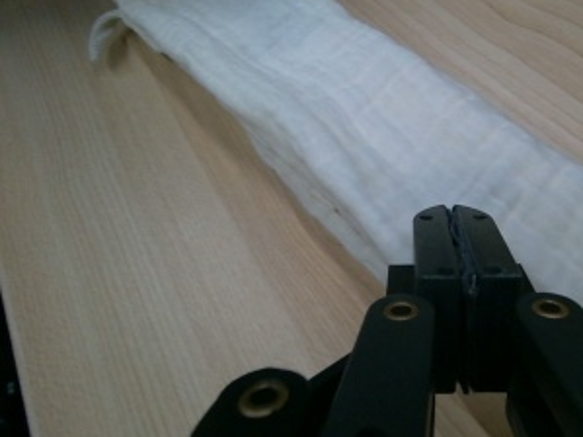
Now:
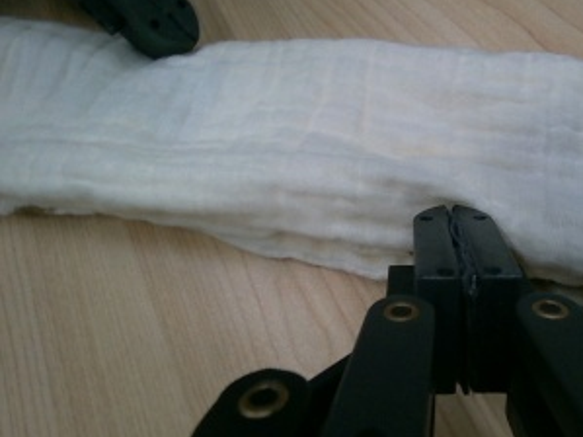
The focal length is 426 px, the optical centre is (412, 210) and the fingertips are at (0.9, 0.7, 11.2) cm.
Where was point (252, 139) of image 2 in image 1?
[293, 82]
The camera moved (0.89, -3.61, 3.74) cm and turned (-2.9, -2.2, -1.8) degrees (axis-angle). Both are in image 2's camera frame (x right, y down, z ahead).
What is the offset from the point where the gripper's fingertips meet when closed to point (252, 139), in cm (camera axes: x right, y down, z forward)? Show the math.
In image 1: (293, 82)
Lens distortion: small
Corrected for the turn = (293, 82) rotated by (2.9, 2.2, 1.8) degrees = (313, 56)
Disparity in y = 56 - 139 = -83 px
Pixels from centre = 56 - 210 = -154 px
Depth = (focal length × move down - pixels from centre × move ahead) / disparity = (426 × (-3.61) - (-154) × 3.74) / (-83) = (-1537.86 - (-575.96)) / (-83) = -961.9 / (-83) = 11.6 cm
Right of the camera = (x - centre x) × depth / focal length = (252 - 412) × 11.6 / 426 = -4.4 cm
Down from the camera = (y - centre y) × depth / focal length = (139 - 210) × 11.6 / 426 = -1.9 cm
Offset = (right, down, depth) - fingertips = (-4.4, -1.9, 11.6) - (0.9, 0.7, 11.2) = (-5.3, -2.6, 0.4) cm
Would closing now pinch that exact spot? no
